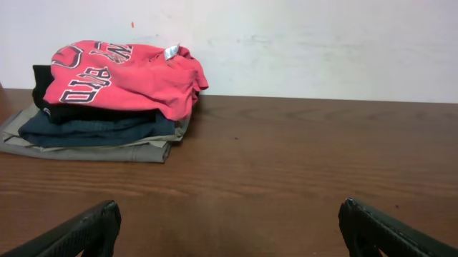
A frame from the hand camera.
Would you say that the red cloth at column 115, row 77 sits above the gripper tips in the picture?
Yes
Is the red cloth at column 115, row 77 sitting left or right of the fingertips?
Left
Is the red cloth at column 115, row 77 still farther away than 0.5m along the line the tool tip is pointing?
No
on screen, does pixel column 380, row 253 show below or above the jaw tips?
Below
